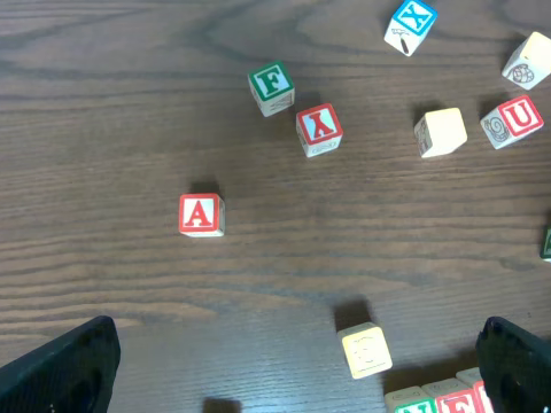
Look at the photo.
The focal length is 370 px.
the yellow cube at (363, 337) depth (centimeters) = 27.2
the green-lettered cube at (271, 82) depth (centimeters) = 31.0
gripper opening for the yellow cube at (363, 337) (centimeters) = 3.0
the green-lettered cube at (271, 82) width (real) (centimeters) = 3.4
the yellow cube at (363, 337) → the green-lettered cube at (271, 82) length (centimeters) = 21.5
